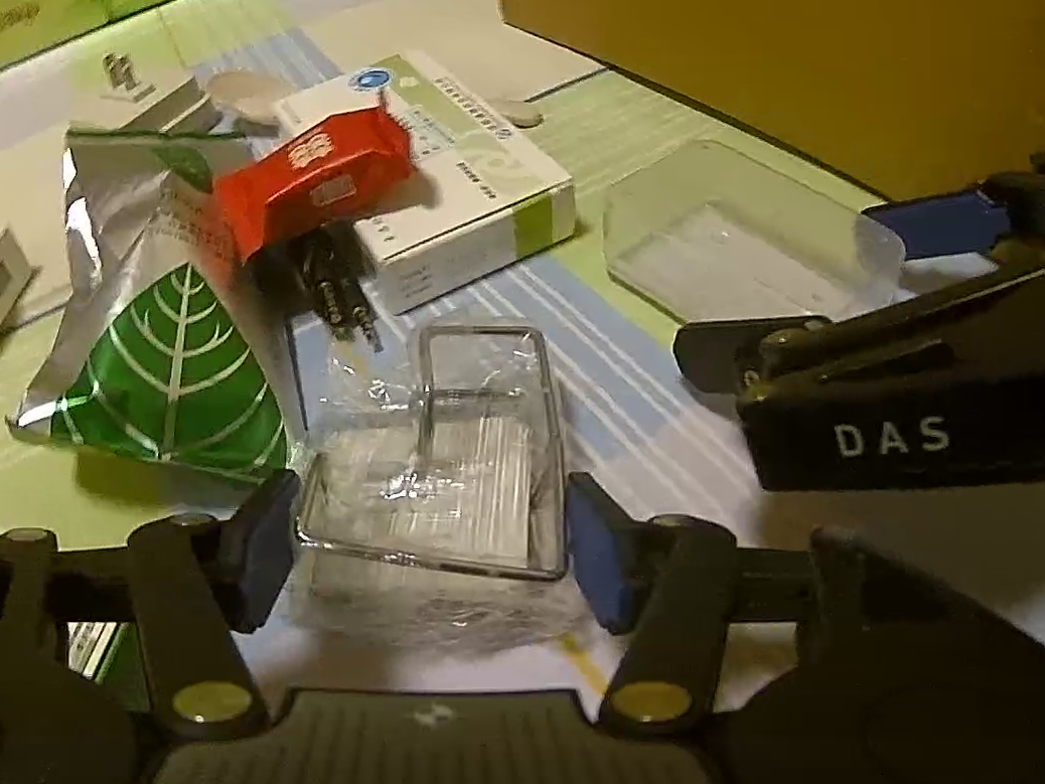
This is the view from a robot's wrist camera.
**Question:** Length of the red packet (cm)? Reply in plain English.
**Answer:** Roughly 6.6 centimetres at its longest.

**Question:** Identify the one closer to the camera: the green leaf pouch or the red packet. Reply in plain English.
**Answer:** The green leaf pouch is in front.

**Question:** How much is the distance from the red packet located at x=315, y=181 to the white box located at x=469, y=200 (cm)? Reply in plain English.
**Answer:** About 5.0 centimetres apart.

